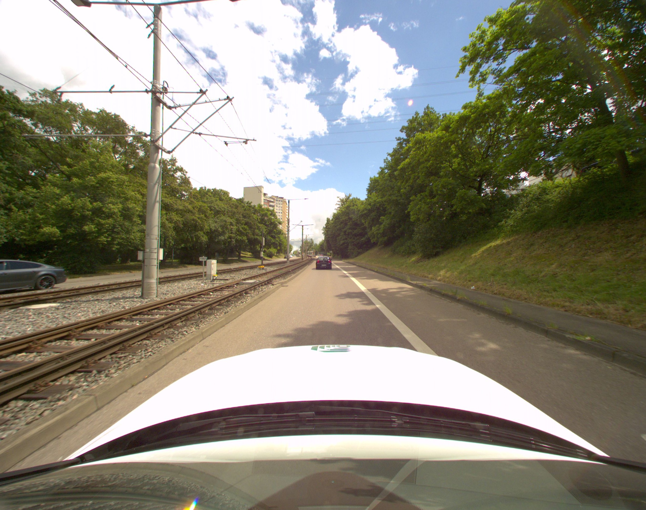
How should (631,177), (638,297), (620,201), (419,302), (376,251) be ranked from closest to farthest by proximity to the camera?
(638,297)
(419,302)
(620,201)
(631,177)
(376,251)

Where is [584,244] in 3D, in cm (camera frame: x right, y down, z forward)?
(877, -32, 826)

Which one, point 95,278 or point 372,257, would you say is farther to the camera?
point 372,257

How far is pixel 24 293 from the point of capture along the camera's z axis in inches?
362

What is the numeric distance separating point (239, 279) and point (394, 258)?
17.7 metres

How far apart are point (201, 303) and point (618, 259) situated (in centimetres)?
1227

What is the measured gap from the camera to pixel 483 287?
8.84 metres

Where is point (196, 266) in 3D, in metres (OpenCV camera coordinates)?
(-16.60, 1.65, 30.53)

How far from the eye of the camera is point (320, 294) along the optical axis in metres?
9.53

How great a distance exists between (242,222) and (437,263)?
1355 inches

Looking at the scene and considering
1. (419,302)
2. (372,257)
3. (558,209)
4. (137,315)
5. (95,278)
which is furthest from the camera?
(372,257)

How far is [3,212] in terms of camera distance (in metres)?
18.3

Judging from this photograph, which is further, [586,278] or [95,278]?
[95,278]

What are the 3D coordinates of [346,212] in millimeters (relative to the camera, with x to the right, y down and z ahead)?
(5081, -11314, 66517)

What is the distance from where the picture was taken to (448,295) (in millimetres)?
8098

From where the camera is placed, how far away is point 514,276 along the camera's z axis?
8.40 m

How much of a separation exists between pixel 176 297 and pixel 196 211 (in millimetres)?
21937

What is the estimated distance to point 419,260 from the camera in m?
19.7

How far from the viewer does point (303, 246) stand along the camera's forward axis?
7015 cm

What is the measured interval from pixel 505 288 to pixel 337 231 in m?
59.5

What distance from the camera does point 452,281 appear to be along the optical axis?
433 inches

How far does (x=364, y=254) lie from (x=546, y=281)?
1826 inches
